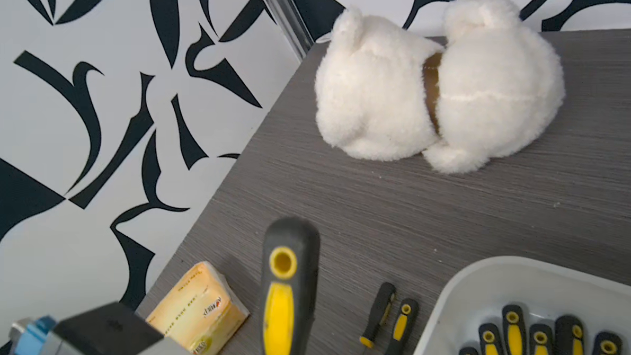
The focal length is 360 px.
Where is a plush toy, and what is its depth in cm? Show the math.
Position in the image: (463, 101)
Opposite edges: (317, 99), (562, 74)
Apparent size = √((562 − 317)² + (99 − 74)²) = 246 px
Physical size ≈ 22.3 cm
Distance = focal length × physical size / apparent size = 360 × 22.3 / 246 = 32.6 cm
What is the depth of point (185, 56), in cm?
57.6
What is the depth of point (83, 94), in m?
0.495
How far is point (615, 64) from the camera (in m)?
0.368
